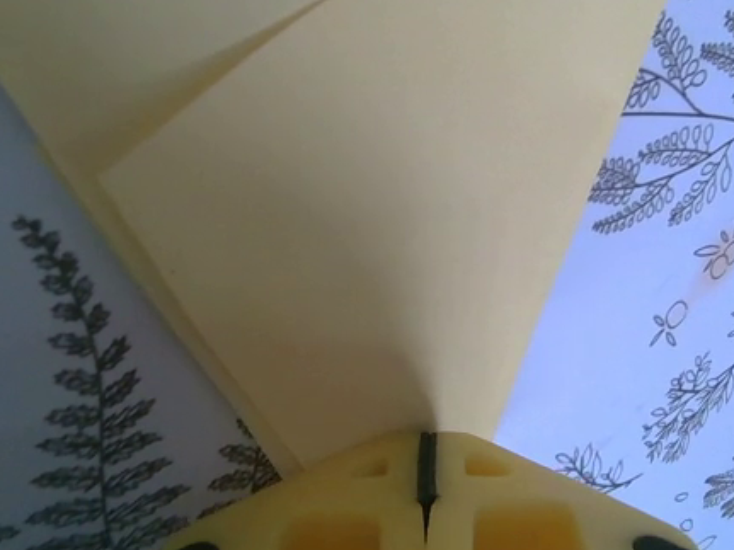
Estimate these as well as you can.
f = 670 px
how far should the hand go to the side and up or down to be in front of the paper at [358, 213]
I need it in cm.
Left by 0.8 centimeters / up by 4.0 centimeters.

